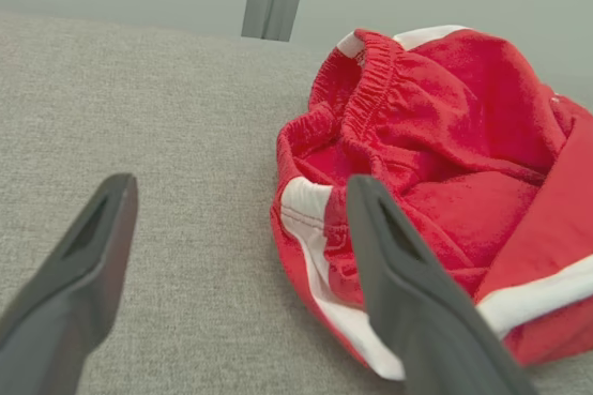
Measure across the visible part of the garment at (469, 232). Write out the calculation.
Real size ≈ 19.2 cm
Endpoints: (313, 84), (591, 348)
Size in pixels = sqrt((591 - 313)^2 + (348 - 84)^2) = 383 px
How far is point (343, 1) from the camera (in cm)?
76.1
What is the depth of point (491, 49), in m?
0.28
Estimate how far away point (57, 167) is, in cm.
26.3
